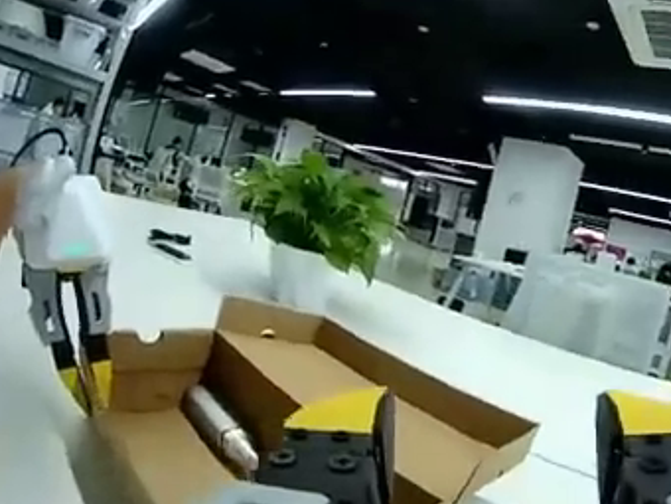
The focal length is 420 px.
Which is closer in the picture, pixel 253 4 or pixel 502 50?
pixel 502 50

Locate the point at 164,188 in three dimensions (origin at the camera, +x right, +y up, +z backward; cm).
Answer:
(-244.4, 77.0, -542.4)

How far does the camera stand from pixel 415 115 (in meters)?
4.83

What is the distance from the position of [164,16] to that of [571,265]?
17.355 ft

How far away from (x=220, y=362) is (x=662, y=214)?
493.6 centimetres

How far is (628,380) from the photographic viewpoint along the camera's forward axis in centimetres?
75.2

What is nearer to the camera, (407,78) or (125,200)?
(125,200)

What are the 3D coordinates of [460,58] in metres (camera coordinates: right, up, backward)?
(1.102, 1.834, -3.496)

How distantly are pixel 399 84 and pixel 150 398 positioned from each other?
15.459 ft

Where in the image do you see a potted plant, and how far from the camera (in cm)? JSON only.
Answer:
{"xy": [320, 210], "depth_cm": 84.4}

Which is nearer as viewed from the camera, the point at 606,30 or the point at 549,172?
the point at 606,30

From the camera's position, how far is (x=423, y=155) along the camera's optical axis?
4.95 m

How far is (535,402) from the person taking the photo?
60.7cm

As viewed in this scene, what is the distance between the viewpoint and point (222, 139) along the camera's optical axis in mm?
5462

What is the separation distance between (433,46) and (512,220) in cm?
233.2

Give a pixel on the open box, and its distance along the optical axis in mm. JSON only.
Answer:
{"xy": [409, 408], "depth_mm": 410}

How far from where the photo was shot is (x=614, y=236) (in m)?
3.98

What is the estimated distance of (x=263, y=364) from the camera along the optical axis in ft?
1.25

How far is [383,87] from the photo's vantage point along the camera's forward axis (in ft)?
15.24
